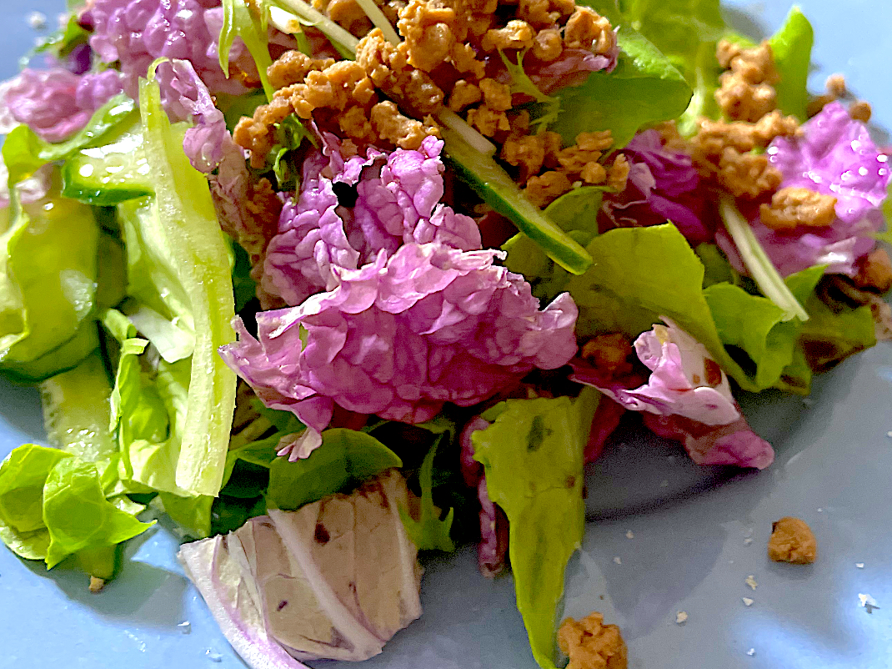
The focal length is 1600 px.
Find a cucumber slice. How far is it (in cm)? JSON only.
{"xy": [514, 203], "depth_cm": 30.2}
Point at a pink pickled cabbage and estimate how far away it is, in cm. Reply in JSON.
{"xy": [392, 300], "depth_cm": 28.3}
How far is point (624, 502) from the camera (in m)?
0.30
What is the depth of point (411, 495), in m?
0.29
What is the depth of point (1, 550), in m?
0.28
